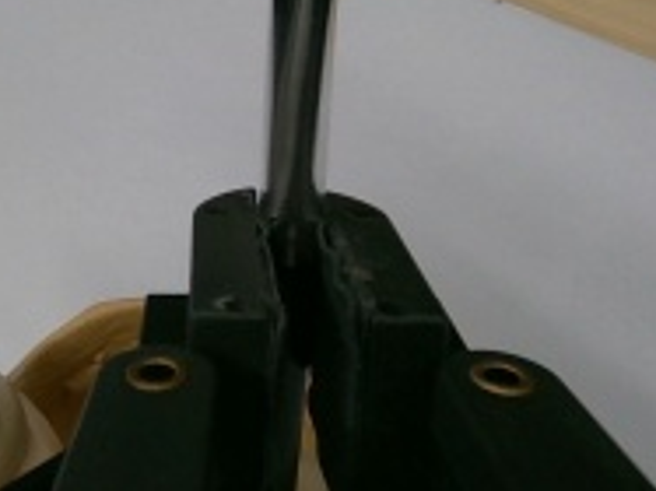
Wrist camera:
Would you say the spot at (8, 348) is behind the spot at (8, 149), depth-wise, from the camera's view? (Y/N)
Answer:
N.
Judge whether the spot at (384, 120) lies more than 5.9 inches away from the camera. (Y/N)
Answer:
Y.
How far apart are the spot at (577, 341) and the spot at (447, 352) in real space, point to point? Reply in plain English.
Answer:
I get 5.9 inches.
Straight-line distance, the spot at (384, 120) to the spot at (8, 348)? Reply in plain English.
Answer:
The distance is about 5.8 inches.
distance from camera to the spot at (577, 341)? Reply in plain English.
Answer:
About 8.6 inches from the camera.
